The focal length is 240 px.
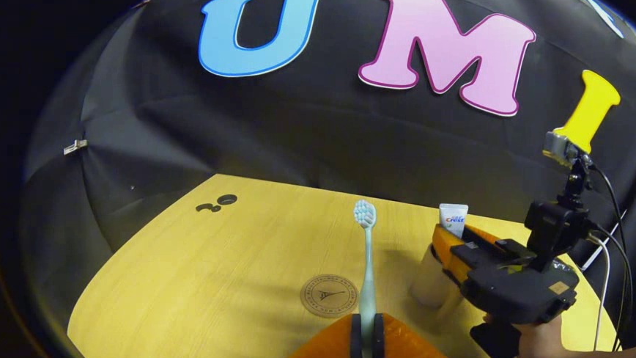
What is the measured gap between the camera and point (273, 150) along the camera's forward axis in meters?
0.59

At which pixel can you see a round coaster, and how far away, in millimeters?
(329, 296), 312 millimeters

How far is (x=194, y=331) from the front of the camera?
229mm

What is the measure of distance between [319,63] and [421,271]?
47.6 centimetres

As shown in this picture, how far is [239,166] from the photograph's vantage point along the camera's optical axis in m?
0.64

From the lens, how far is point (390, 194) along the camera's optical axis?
58.0 cm

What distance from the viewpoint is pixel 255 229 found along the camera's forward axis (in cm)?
46.2

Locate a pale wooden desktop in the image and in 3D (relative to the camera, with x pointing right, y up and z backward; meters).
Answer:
(209,290), at (-0.183, -0.184, -0.306)

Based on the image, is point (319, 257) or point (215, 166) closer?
point (319, 257)

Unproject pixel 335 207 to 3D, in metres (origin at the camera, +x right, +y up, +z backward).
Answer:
(0.042, -0.078, -0.555)

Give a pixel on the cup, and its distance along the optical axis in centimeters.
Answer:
(431, 284), 26.7 centimeters

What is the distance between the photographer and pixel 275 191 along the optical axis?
2.028ft

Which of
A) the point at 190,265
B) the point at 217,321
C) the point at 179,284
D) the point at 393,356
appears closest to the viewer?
the point at 393,356

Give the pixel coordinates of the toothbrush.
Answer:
[369,290]

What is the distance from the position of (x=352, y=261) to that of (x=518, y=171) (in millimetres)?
477

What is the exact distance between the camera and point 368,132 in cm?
50.5

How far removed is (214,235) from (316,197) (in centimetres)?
27.5

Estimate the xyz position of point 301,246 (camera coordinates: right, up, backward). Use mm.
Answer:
(-34, -140, -419)

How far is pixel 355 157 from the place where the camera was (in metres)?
0.55

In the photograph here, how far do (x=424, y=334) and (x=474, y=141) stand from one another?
463 mm

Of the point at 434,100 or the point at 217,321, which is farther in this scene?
the point at 434,100
